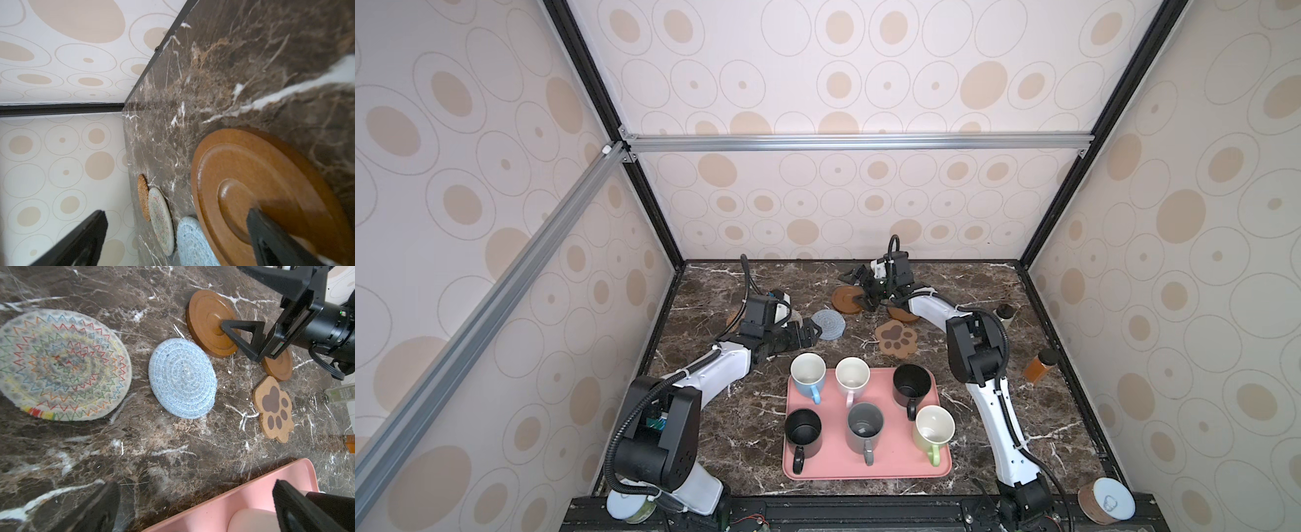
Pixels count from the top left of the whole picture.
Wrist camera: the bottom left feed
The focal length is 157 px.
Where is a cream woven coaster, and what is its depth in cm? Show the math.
Pixel: (60, 364)
Opposite edges: (57, 420), (62, 310)
Size in the image = √((62 - 57)² + (420 - 310)²) = 110 px
Actual size ≈ 10.1 cm
Depth = focal length × actual size / size in the image = 157 × 10.1 / 110 = 14.4 cm
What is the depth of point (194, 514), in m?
0.19
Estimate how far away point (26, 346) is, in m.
0.14
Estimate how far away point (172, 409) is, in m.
0.20
